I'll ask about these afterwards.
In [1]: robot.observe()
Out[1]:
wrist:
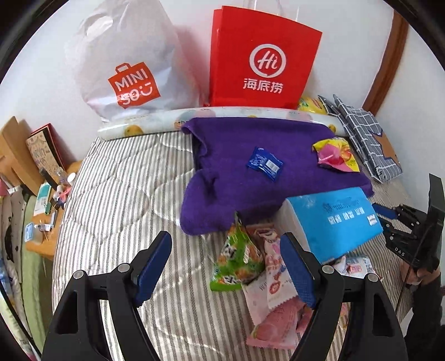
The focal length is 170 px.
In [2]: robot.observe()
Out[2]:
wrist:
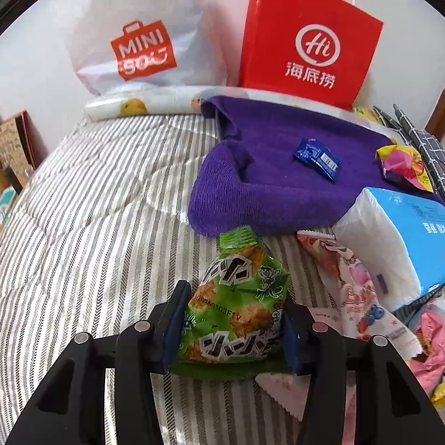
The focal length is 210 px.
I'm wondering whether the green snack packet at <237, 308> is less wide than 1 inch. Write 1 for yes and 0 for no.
0
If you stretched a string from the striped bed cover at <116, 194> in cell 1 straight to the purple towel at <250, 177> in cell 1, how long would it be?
About 8.5 inches apart.
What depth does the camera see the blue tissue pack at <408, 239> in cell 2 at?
Somewhere near 3.8 inches.
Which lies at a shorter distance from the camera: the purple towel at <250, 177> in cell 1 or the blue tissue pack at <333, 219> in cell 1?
The blue tissue pack, I think.
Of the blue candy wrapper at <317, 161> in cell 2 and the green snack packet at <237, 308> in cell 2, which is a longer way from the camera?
Farther: the blue candy wrapper
